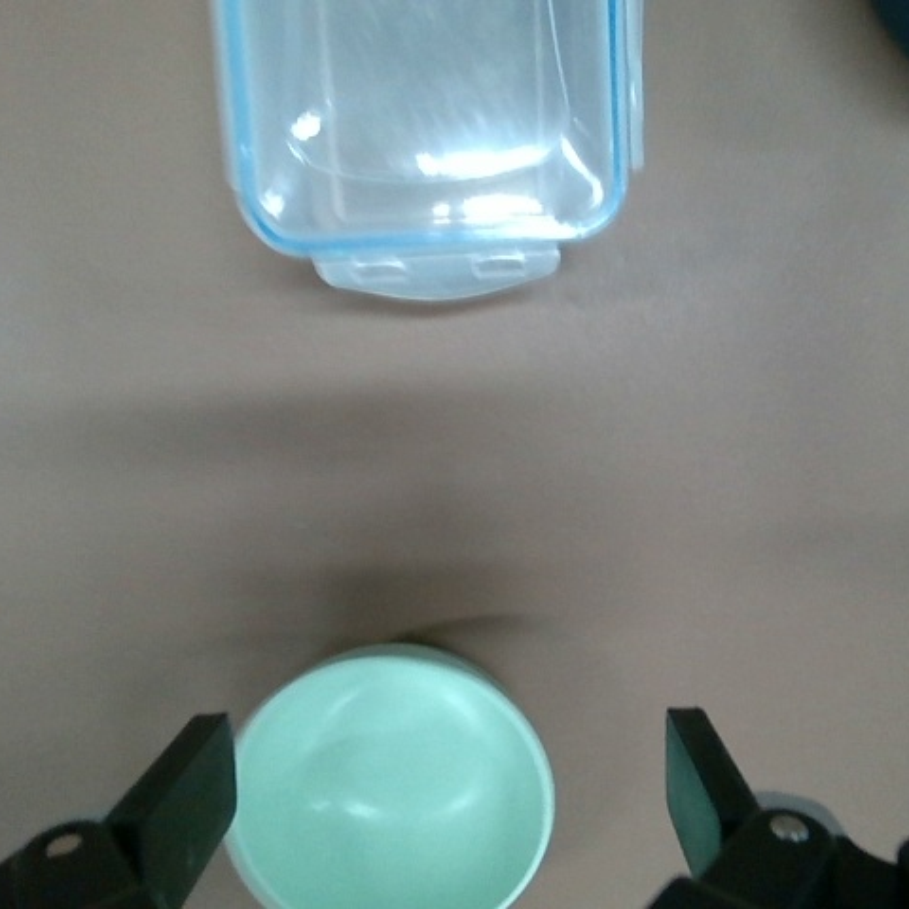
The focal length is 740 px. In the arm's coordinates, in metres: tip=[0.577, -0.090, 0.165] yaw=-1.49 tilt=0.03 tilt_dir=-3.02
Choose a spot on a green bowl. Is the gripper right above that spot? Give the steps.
Green bowl: at (392, 792)
Going straight down, the gripper lands at: (470, 538)
Offset right in the picture ≈ -0.039 m
Offset up in the picture ≈ -0.117 m
Picture right, in the arm's axes = (cos(yaw), sin(yaw)) = (cos(-1.49), sin(-1.49)) = (0.081, -0.997)
Picture up, in the arm's axes = (-sin(yaw), cos(yaw)) = (0.997, 0.081)
Move = offset right * picture right + offset up * picture up = -0.039 * (0.081, -0.997) + (-0.117) * (0.997, 0.081) = (-0.120, 0.029) m
Target = tip + move = (0.577, -0.090) + (-0.120, 0.029) = (0.457, -0.061) m
Distance to move = sqrt((-0.120)^2 + 0.029^2) = 0.123 m
Lined up (within 0.02 m)? 0.123 >= 0.02, so no
